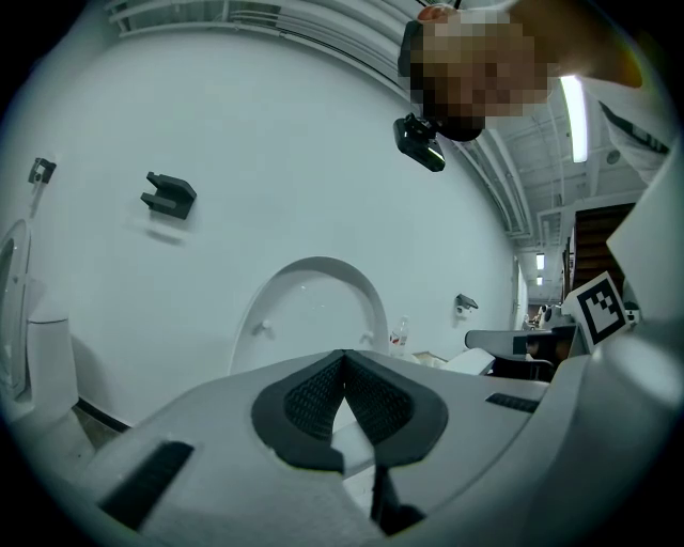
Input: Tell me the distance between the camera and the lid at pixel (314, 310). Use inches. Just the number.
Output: 13.6
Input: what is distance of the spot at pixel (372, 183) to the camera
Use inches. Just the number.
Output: 29.4
